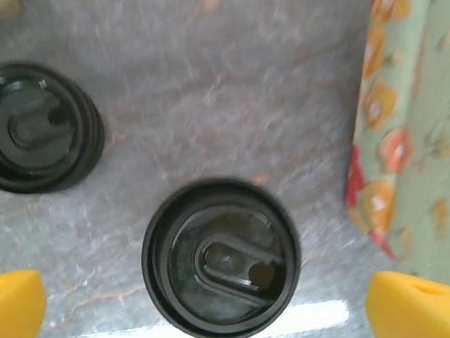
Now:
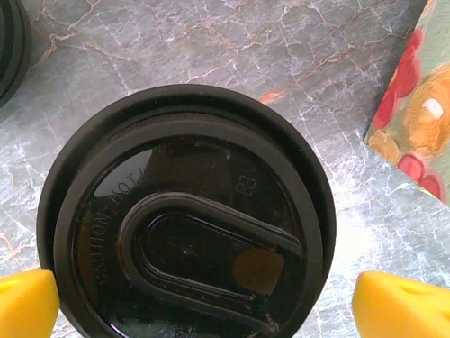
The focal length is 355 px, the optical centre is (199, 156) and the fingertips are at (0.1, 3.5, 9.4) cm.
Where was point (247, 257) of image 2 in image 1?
[256, 267]
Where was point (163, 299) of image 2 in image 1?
[213, 289]
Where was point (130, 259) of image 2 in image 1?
[198, 266]
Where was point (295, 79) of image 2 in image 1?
[275, 167]
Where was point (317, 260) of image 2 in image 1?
[291, 267]
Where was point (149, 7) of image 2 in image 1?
[179, 119]
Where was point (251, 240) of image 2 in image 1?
[258, 258]
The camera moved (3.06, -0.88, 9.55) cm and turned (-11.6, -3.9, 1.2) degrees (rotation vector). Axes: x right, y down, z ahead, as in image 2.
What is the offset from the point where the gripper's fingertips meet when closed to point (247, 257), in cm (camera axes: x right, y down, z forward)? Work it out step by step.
In image 1: (256, 267)
Lens distortion: small
With the camera's turn undone = (256, 267) rotated by (11.6, 3.9, -1.2) degrees = (280, 191)
Shift in y = 191 - 257 = -66 px
Pixels from centre = 191 - 156 = 35 px
Depth = (focal length * move down - pixels from centre * move ahead) / shift = (355 * (-0.88) - 35 * 9.55) / (-66) = (-312.4 - 334.25) / (-66) = -646.65 / (-66) = 9.8 cm
Right of the camera = (x - centre x) * depth / focal length = (247 - 199) * 9.8 / 355 = 1.3 cm
Down from the camera = (y - centre y) * depth / focal length = (257 - 156) * 9.8 / 355 = 2.8 cm
From the fingertips = (right, down, depth) - fingertips = (1.3, 2.8, 9.8) - (0.1, 3.5, 9.4) = (1.2, -0.7, 0.4) cm
Would closing now pinch that exact spot? maybe
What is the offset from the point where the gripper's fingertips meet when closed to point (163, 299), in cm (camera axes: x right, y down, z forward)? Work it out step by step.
In image 1: (213, 289)
Lens distortion: small
With the camera's turn undone = (213, 289) rotated by (11.6, 3.9, -1.2) degrees = (238, 212)
Shift in y = 212 - 299 = -87 px
Pixels from centre = 212 - 156 = 56 px
Depth = (focal length * move down - pixels from centre * move ahead) / shift = (355 * (-0.88) - 56 * 9.55) / (-87) = (-312.4 - 534.8) / (-87) = -847.2 / (-87) = 9.7 cm
Right of the camera = (x - centre x) * depth / focal length = (163 - 199) * 9.7 / 355 = -1.0 cm
Down from the camera = (y - centre y) * depth / focal length = (299 - 156) * 9.7 / 355 = 3.9 cm
From the fingertips = (right, down, depth) - fingertips = (-1.0, 3.9, 9.7) - (0.1, 3.5, 9.4) = (-1.1, 0.4, 0.3) cm
Would closing now pinch that exact spot? yes
